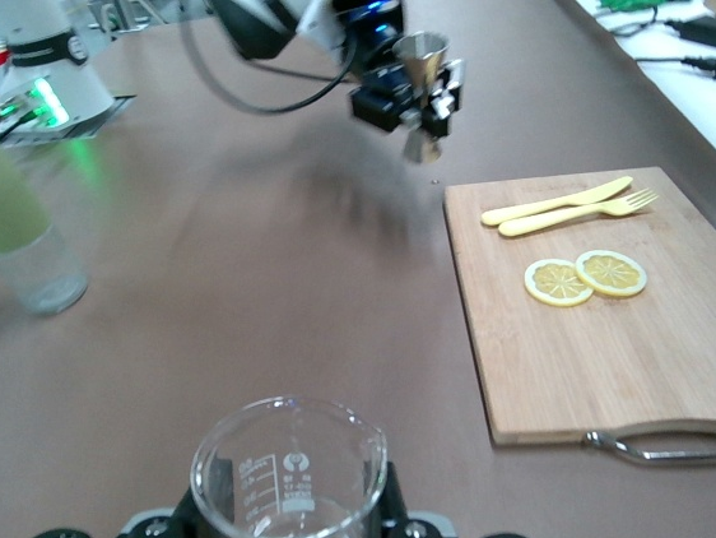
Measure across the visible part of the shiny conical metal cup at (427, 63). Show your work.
Physical span ≈ 3.4 cm
Endpoints: (407, 74), (443, 55)
Span in pixels = √((443 − 407)² + (74 − 55)²) = 41 px
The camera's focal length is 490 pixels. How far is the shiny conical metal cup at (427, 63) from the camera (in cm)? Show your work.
Distance from the camera = focal length × physical span / span in pixels = 490 × 3.4 / 41 = 40.6 cm
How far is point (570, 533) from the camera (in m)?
0.303
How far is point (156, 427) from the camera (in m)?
0.405
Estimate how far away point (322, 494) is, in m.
0.172
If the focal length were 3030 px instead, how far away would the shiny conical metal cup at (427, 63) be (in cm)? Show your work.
Distance from the camera = focal length × physical span / span in pixels = 3030 × 3.4 / 41 = 251.3 cm
